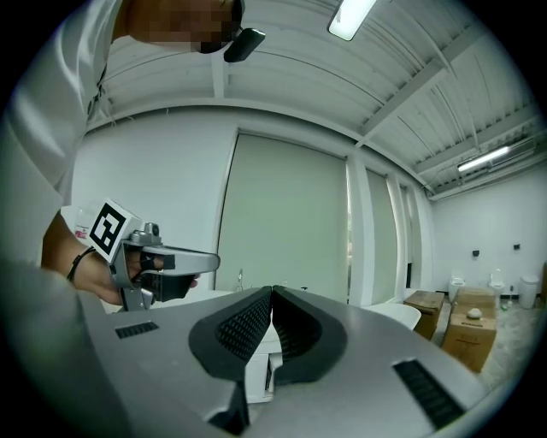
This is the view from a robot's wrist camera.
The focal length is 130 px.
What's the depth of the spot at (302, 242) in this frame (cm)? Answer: 133.6 centimetres
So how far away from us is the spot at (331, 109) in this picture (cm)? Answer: 131.9 centimetres
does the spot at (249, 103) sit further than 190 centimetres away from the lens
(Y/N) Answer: N
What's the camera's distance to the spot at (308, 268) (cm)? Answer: 129.6 centimetres
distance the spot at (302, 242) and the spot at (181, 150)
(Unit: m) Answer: 1.601 metres
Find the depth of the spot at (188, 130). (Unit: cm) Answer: 111.9 centimetres
